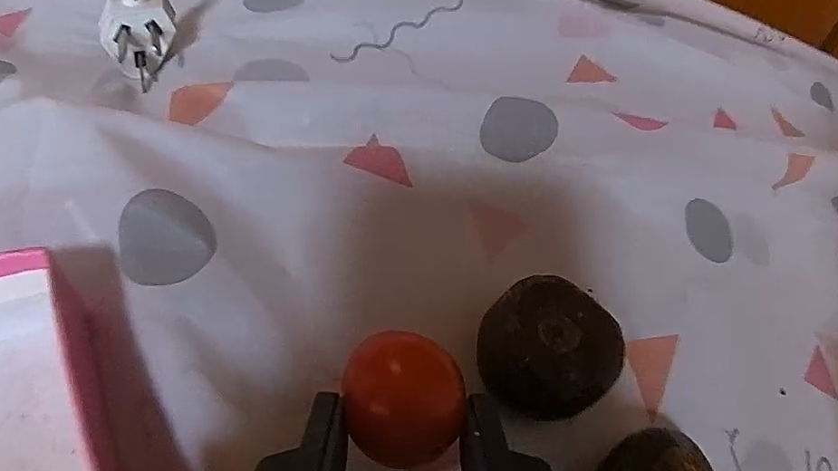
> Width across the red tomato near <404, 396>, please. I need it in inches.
approx. 1 inch
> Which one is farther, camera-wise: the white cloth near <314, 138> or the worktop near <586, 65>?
the worktop
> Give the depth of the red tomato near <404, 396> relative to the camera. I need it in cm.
approx. 11 centimeters
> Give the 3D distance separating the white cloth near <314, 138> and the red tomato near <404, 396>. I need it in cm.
approx. 11 centimeters
